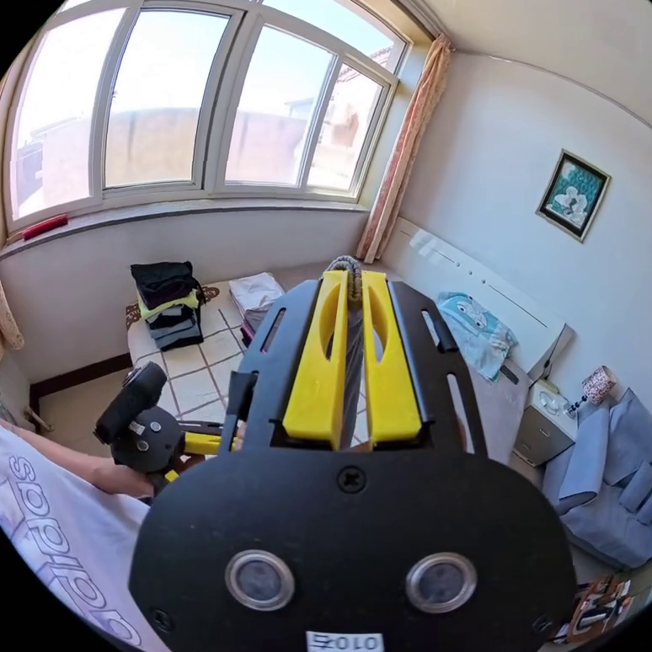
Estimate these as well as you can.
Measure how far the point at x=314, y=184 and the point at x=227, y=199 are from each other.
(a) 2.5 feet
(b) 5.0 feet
(a) 2.5 feet
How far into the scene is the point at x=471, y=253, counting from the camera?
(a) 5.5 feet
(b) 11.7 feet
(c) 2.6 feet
(a) 5.5 feet
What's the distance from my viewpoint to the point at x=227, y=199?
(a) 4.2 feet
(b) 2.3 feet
(a) 4.2 feet
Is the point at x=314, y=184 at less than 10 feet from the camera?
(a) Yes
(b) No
(a) Yes
